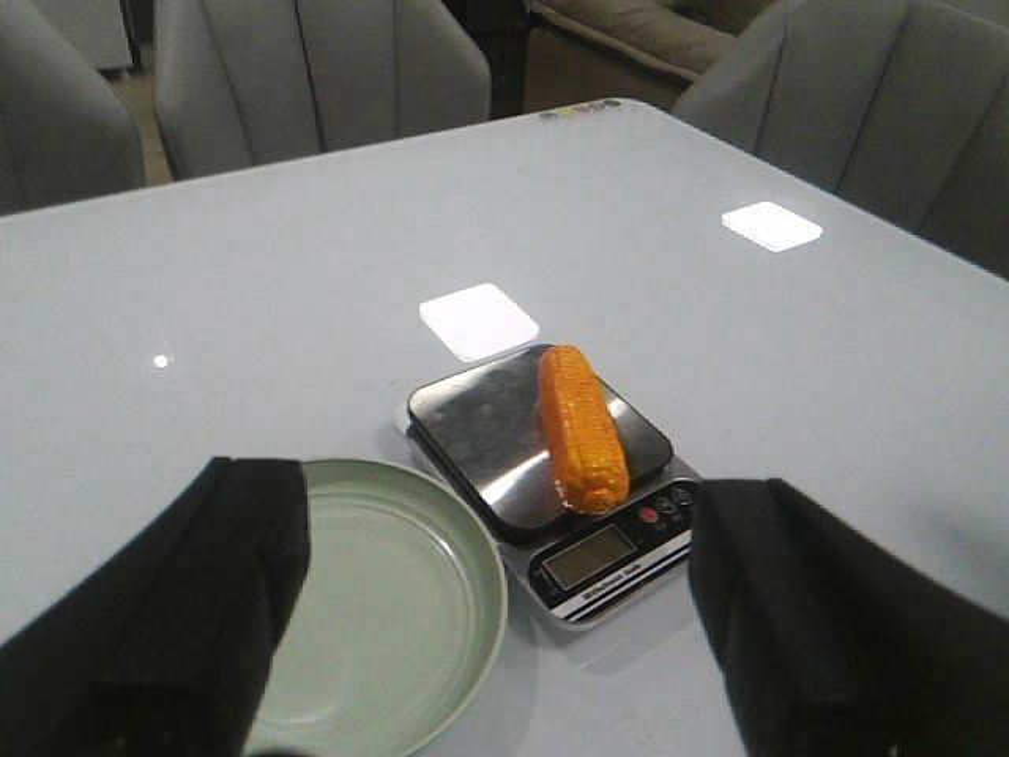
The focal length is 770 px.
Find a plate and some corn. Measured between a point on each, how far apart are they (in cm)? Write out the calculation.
Plate: at (387, 650), depth: about 40.5 cm
Corn: at (584, 442), depth: about 43.9 cm
Gap across the image: about 14.8 cm
Depth gap = 43.9 - 40.5 = 3.4 cm
Distance = sqrt(gap across the image^2 + depth gap^2) = sqrt(14.8^2 + 3.4^2) = 15.2 cm
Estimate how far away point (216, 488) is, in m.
0.099
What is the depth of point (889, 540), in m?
0.501
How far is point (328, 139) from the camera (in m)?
1.197
